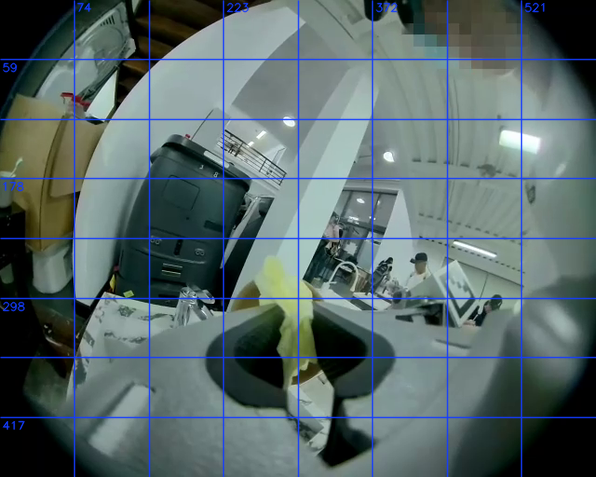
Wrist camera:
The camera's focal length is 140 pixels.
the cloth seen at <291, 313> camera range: 3.8 inches.
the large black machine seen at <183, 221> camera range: 22.0 inches.
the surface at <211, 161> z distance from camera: 21.4 inches.
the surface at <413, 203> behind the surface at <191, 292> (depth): 88.7 inches.
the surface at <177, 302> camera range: 23.9 inches.
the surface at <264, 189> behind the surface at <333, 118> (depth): 194.7 inches.
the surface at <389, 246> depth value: 175.2 inches.
